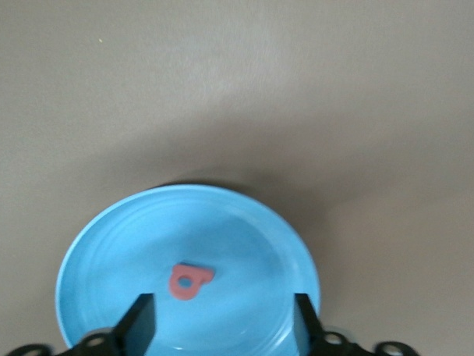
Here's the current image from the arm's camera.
In the left-right direction, how far is the blue plate at (233,328) from the fingers, in cm? Answer in JSON. Positive means right.
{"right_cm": 0.2}
quick one: wrist camera frame, up or down for the fingers to point at the blue plate at (233,328)
Answer in JSON.
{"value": "down"}
Ignoring left-right and up-down, how far ahead of the fingers along the approach axis is the blue plate at (233,328), in cm? Answer in JSON.
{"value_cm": 8.7}
